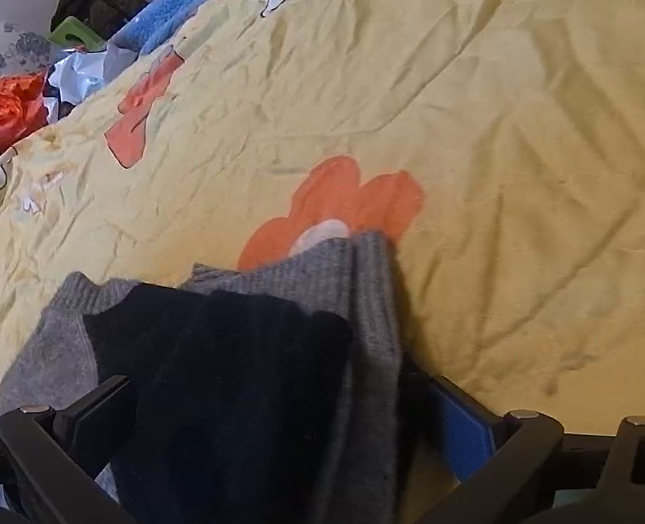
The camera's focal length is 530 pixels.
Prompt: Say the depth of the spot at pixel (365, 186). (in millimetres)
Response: Roughly 220 millimetres

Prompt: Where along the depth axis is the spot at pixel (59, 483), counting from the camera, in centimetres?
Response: Roughly 6.5 centimetres

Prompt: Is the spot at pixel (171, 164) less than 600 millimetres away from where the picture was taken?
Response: Yes

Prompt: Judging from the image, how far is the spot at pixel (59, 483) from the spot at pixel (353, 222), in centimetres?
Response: Roughly 16.4 centimetres

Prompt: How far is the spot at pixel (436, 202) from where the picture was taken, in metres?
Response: Roughly 0.190 metres

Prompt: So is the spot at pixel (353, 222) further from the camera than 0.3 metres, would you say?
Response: No

